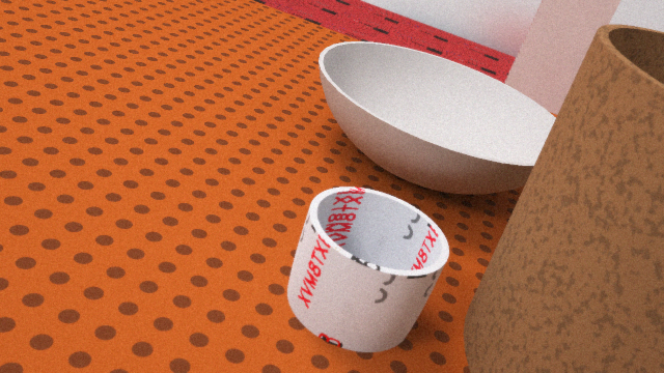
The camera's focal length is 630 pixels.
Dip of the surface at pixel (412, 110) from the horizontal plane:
37°
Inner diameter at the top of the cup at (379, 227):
5.7 cm
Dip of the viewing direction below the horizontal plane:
29°
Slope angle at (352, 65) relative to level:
59°
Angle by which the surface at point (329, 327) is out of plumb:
4°
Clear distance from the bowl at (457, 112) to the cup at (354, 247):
6.4 cm
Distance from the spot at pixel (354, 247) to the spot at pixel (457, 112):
22.8 cm
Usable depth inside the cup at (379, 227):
4.0 cm
